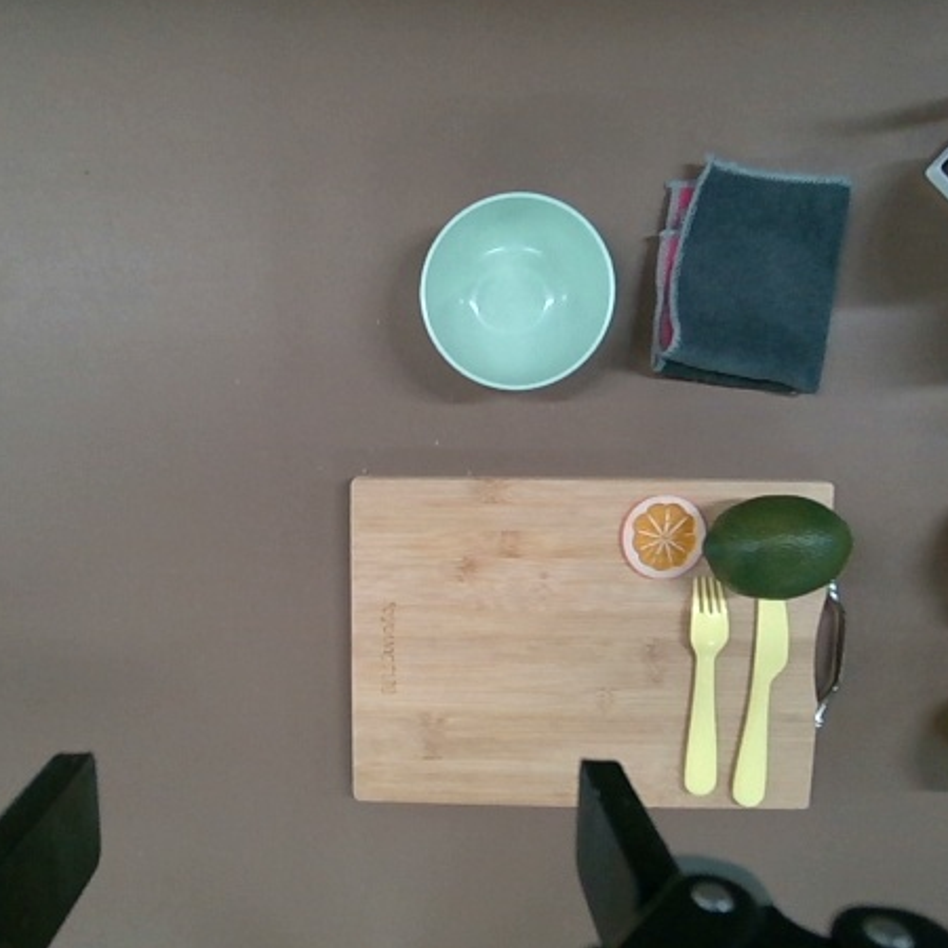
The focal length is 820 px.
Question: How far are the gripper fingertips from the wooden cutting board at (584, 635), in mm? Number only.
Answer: 431

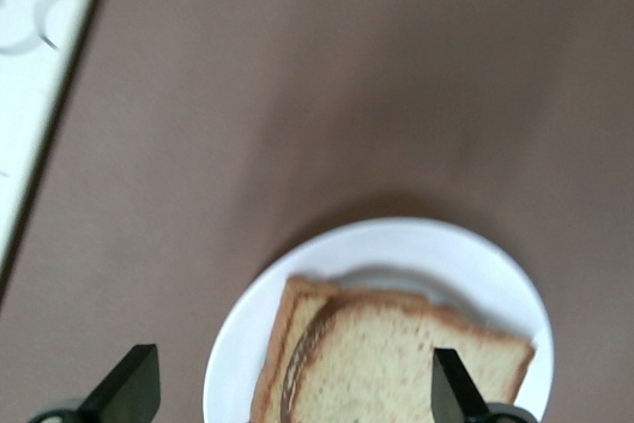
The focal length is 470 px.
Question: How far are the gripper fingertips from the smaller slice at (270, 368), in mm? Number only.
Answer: 110

